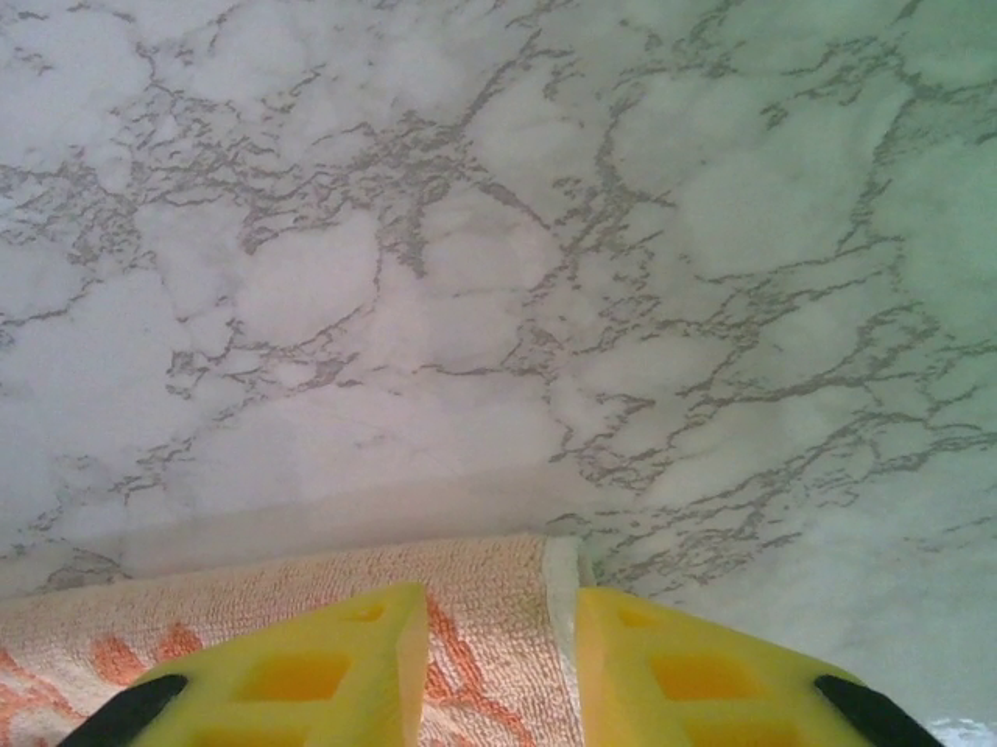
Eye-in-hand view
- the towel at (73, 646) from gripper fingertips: 4.8 inches
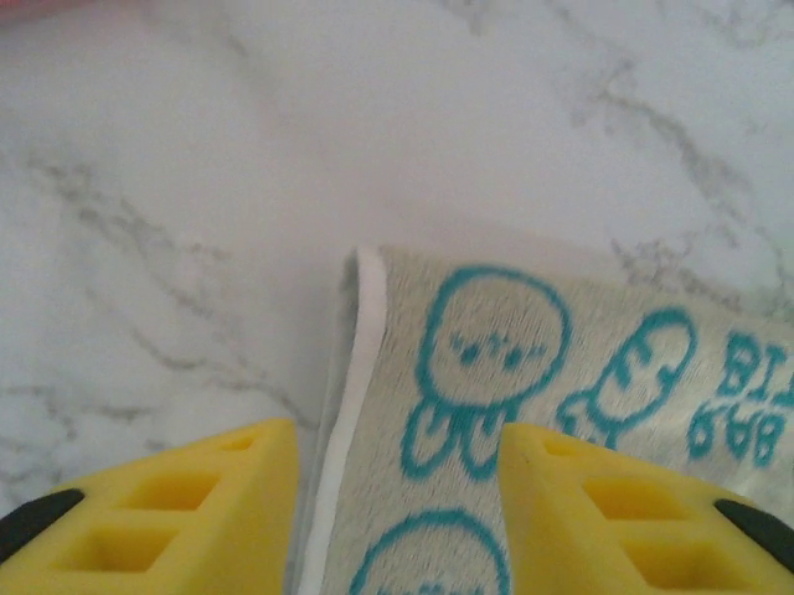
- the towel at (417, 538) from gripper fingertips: 2.6 inches
